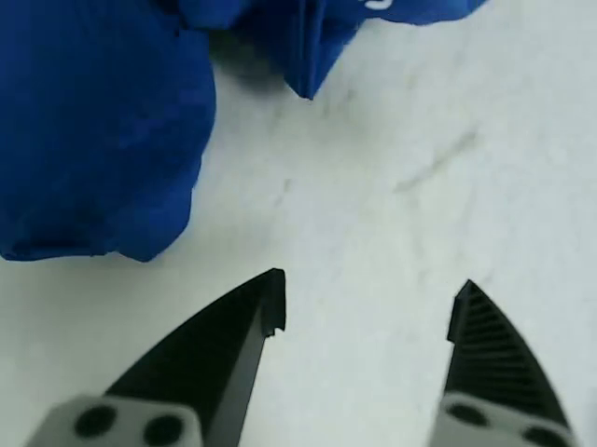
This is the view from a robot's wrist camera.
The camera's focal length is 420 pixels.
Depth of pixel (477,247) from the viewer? Roughly 0.183 m.
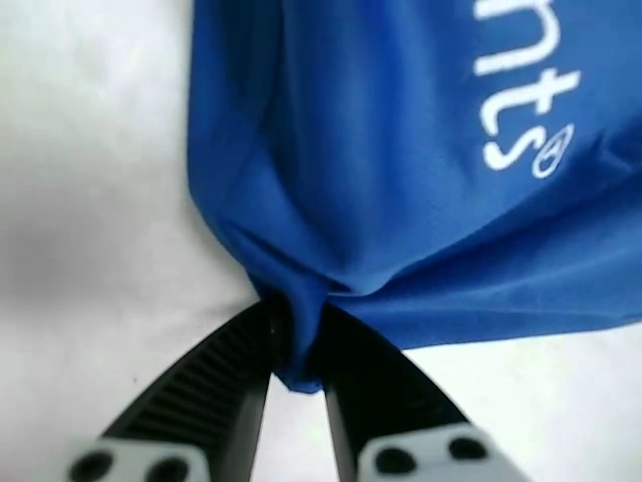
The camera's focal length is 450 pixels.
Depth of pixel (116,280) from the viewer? Roughly 0.118 m.
